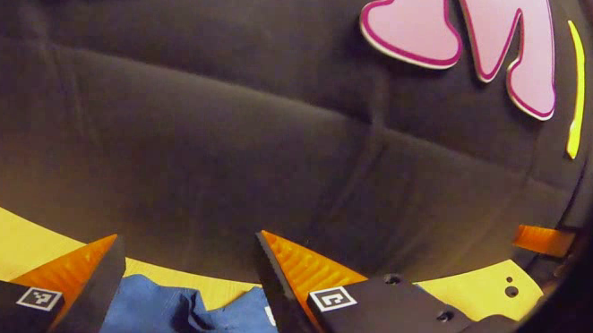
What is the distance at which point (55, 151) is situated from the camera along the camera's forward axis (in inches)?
7.62

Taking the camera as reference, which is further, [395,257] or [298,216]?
[395,257]

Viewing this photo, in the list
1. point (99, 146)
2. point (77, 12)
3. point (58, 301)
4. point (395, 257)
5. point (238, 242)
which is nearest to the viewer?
point (58, 301)

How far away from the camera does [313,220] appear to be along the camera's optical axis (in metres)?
0.283

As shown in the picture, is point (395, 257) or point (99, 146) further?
point (395, 257)

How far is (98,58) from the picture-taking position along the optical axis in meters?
0.168

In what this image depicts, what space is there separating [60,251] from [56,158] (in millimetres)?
140

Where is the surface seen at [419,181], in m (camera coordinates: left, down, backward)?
(-0.134, 0.022, -0.287)

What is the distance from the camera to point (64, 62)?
0.526 feet

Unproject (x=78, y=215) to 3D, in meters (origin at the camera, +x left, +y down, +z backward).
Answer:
(0.215, 0.068, -0.229)

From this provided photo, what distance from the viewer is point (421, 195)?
0.972ft

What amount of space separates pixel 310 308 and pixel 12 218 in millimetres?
383

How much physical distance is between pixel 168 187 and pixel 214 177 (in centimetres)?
4.2

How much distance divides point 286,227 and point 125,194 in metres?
0.157

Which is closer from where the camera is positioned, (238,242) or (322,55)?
(322,55)

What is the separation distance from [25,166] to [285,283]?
0.282m

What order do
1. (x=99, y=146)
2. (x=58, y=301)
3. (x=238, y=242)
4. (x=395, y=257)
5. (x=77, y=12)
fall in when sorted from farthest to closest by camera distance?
(x=395, y=257)
(x=238, y=242)
(x=99, y=146)
(x=77, y=12)
(x=58, y=301)

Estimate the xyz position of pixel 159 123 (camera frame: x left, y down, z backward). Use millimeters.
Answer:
(107, -38, -204)

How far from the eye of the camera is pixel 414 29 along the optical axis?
0.685 feet

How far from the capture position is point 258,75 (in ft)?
0.678

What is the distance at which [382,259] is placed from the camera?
0.333 metres

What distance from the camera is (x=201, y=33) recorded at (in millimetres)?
182

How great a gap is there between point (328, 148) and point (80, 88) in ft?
0.722
